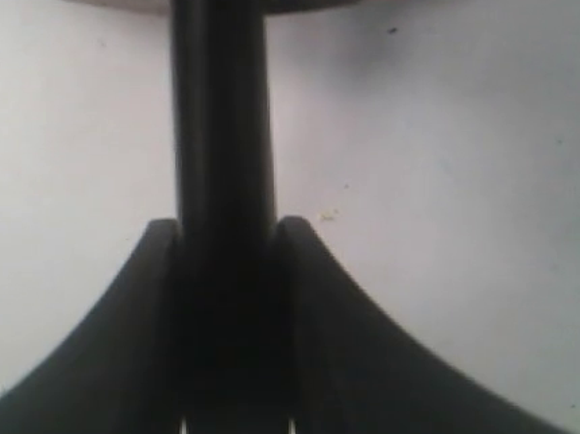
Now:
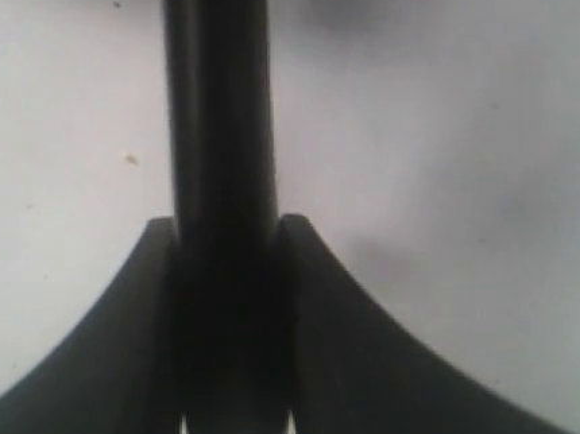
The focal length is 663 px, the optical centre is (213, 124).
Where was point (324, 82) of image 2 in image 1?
[385, 121]
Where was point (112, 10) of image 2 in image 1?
hidden
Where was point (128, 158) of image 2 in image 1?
hidden
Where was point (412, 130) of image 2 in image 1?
[469, 161]
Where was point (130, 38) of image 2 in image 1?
hidden
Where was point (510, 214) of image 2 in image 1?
[568, 239]
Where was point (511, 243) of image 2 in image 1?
[571, 266]
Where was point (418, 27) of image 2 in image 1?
[469, 69]
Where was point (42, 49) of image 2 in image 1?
[135, 100]
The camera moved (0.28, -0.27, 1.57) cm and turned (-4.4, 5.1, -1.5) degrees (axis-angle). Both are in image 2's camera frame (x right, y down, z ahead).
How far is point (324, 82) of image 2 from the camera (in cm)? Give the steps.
Match in image 1: (385, 121)
Lens distortion: small
With the camera's turn undone = (385, 121) rotated by (4.4, -5.1, 1.5) degrees = (324, 74)
Parallax in y = 74 - 82 = -8 px, too small to triangulate
Depth ≈ 11.5 cm
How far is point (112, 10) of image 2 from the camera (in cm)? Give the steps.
Match in image 1: hidden, so can't triangulate
Depth ≈ 11.7 cm
